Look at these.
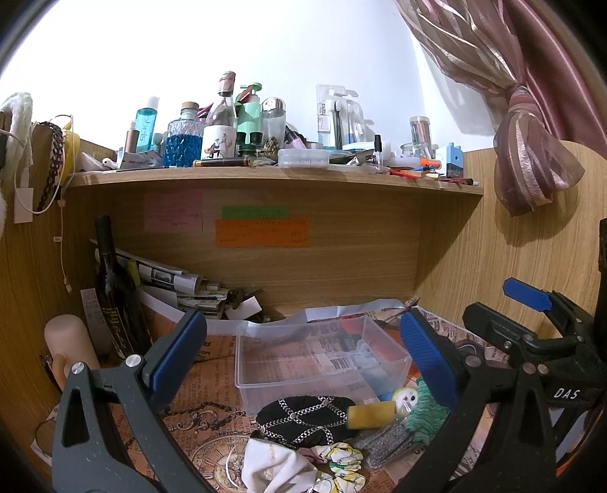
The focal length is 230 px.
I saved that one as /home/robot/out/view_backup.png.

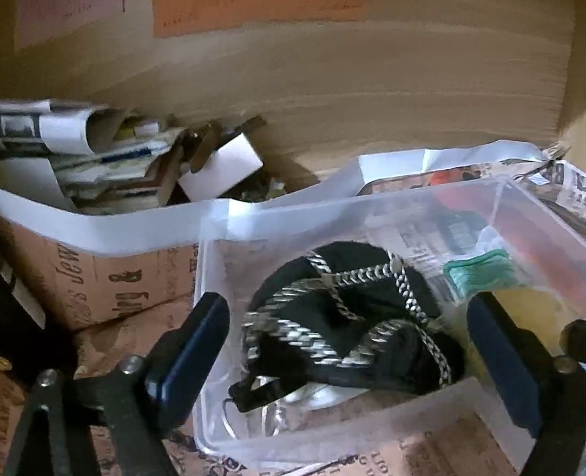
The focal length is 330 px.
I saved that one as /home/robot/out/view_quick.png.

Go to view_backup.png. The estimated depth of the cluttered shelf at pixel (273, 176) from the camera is twenty-eight centimetres.
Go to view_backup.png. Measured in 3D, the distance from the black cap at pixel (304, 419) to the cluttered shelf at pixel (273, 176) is thirty-two centimetres.
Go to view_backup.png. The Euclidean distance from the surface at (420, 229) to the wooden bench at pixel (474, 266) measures twenty-one centimetres.
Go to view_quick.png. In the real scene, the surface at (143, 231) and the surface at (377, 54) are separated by twenty-seven centimetres, point to point.
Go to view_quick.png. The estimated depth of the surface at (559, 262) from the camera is nineteen centimetres.
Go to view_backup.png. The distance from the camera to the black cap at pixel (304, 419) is twenty-four centimetres.
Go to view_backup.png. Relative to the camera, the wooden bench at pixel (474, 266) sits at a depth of forty centimetres.
